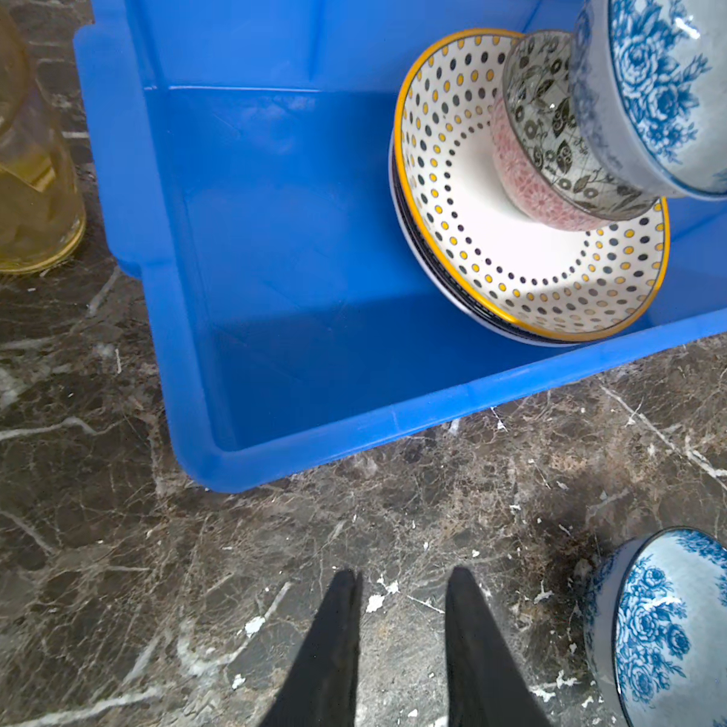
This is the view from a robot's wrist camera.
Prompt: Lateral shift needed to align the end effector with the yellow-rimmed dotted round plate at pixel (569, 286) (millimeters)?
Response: Roughly 120 millimeters right for the yellow-rimmed dotted round plate at pixel (569, 286).

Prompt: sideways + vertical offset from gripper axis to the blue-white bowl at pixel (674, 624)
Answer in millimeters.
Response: The alignment correction needed for the blue-white bowl at pixel (674, 624) in the gripper's own frame is 187 millimeters right and 183 millimeters down.

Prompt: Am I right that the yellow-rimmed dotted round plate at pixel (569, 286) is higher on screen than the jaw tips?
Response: Yes.

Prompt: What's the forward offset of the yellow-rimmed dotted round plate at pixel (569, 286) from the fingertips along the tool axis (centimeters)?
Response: Approximately 21.0 centimeters.

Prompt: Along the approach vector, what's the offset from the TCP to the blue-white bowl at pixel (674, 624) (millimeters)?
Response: Approximately 108 millimeters.

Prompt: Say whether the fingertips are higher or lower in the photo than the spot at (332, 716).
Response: In the photo, the fingertips appear higher than the spot at (332, 716).

